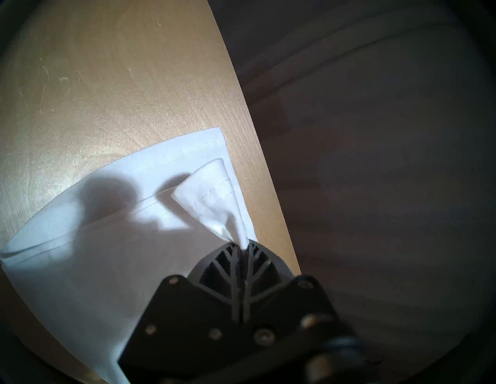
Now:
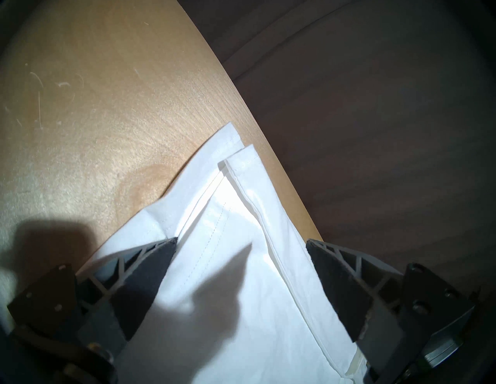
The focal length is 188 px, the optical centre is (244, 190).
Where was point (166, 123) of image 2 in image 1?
[142, 120]
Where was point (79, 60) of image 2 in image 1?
[82, 59]
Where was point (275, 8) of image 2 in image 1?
[337, 19]
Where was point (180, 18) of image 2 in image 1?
[202, 19]
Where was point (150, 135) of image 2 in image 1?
[121, 128]
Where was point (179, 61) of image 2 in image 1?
[181, 63]
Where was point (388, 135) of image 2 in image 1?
[428, 180]
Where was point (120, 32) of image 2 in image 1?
[128, 33]
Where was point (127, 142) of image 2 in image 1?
[99, 131]
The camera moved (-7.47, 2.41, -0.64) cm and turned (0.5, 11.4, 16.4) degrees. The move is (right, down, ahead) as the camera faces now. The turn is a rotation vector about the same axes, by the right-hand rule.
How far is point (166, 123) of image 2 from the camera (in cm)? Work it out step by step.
In image 1: (142, 120)
Lens distortion: too large to triangulate
Depth by eye ≈ 14.5 cm
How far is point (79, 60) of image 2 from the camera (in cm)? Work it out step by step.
In image 1: (82, 59)
Lens distortion: too large to triangulate
Depth by eye ≈ 9.9 cm
